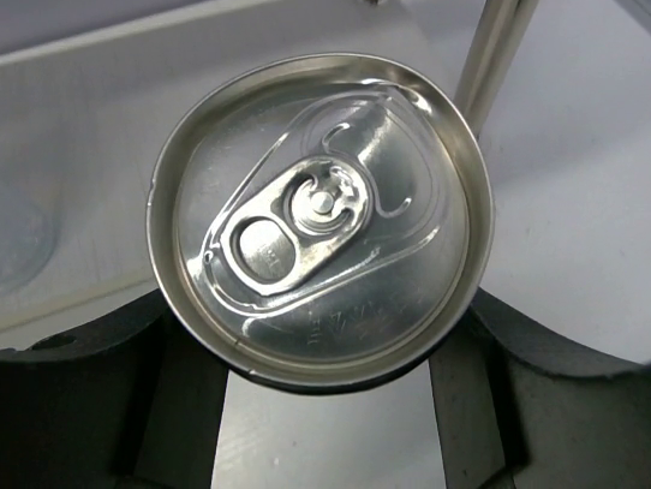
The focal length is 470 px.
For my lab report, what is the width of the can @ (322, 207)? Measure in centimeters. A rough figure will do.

7 cm

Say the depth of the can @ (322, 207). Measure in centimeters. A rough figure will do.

9 cm

